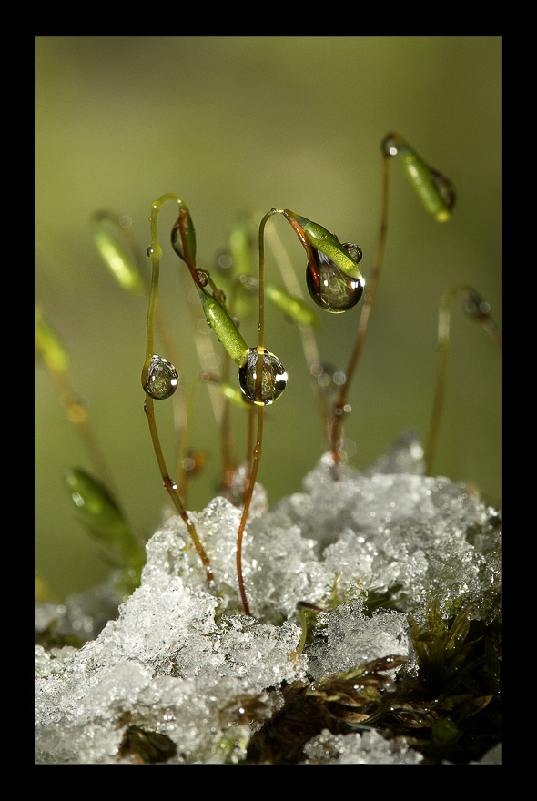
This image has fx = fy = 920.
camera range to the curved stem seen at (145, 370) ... 34 millimeters.
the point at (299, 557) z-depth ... 37 millimeters.
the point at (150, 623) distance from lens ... 34 millimeters.
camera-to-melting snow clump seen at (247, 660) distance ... 32 millimeters.
